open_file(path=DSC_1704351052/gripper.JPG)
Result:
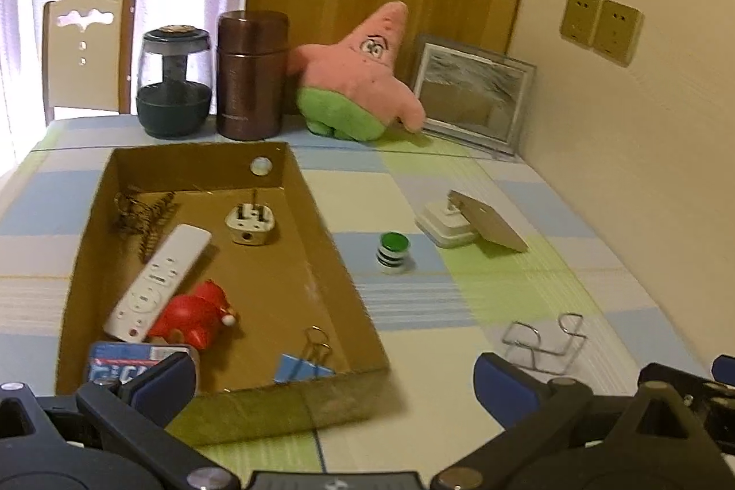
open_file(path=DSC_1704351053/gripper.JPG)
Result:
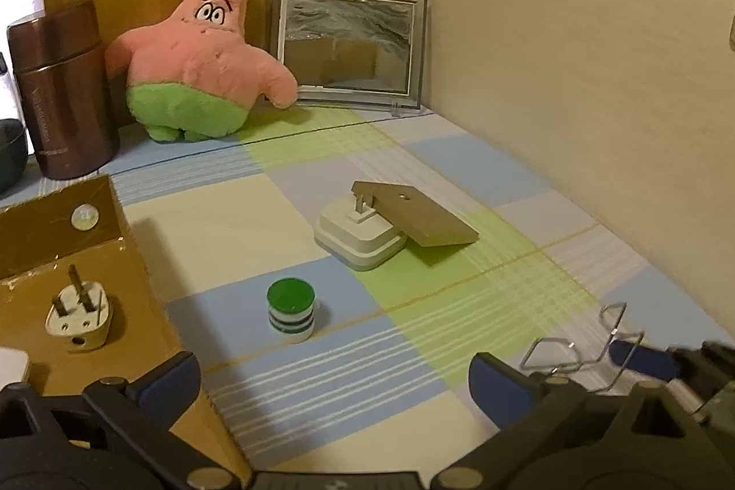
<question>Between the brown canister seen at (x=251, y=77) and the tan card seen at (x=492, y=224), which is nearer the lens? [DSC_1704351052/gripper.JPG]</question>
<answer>The tan card.</answer>
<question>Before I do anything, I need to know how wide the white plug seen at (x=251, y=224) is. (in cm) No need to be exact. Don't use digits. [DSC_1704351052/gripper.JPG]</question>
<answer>Five centimetres.</answer>
